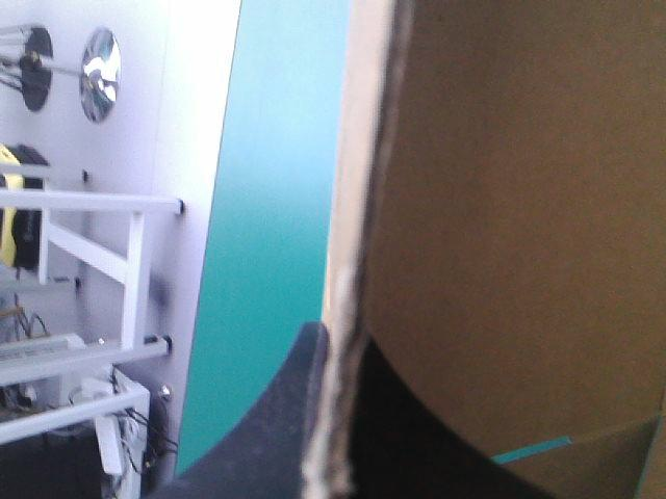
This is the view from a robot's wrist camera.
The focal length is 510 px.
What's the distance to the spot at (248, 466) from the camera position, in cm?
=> around 6.5 centimetres
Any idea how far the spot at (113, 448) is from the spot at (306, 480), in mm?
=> around 1918 millimetres
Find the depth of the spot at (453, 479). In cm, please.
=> around 6.1 centimetres
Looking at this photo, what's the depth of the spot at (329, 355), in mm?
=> around 100 millimetres
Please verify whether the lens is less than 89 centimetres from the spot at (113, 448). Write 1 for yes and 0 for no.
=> 0
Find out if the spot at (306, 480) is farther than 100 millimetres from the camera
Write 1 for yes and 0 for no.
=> 0
